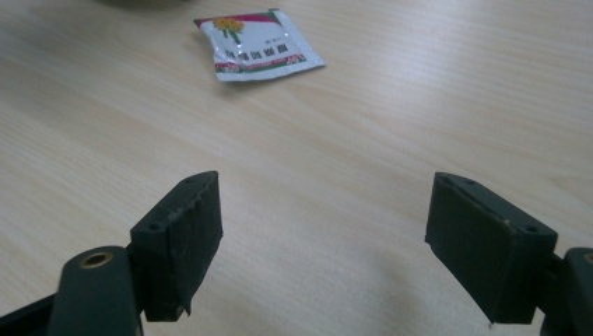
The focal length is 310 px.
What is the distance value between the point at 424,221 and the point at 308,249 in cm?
5.3

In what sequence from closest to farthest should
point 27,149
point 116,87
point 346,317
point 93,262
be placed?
point 93,262
point 346,317
point 27,149
point 116,87

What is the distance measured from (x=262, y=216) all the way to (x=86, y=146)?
0.355 feet

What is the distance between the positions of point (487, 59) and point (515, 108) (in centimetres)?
4.5

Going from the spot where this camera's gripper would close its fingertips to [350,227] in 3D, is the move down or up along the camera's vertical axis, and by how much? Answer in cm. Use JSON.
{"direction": "down", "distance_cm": 2.0}

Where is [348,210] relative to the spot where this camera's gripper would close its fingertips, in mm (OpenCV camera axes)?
(15, 13, 27)

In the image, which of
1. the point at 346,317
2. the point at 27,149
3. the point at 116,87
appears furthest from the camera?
the point at 116,87

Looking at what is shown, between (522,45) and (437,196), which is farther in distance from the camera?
(522,45)

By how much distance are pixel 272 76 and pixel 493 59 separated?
14.6 cm

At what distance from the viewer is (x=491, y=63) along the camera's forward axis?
0.644ft

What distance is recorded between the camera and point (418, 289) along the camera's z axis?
119 millimetres

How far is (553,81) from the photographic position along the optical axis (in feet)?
0.607

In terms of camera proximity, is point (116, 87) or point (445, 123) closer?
point (445, 123)

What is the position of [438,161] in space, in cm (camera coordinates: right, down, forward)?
(7.2, -0.3, 15.3)

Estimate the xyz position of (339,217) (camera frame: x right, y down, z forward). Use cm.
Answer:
(1.9, 2.3, 13.7)

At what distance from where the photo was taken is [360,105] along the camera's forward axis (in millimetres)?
177

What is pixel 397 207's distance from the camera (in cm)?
13.9

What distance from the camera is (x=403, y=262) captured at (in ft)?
0.411

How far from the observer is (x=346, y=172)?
0.151m

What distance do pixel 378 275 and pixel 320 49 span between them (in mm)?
153

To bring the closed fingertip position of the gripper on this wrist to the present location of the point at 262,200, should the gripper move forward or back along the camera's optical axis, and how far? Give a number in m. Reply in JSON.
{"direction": "forward", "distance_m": 0.031}

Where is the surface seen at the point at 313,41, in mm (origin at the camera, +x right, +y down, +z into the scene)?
(13, -90, 215)

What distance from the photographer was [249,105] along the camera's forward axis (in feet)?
0.588

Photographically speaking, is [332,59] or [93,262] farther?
[332,59]

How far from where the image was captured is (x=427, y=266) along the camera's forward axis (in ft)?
0.407

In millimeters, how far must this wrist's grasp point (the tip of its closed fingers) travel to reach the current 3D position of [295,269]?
38

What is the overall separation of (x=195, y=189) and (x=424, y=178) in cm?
11.2
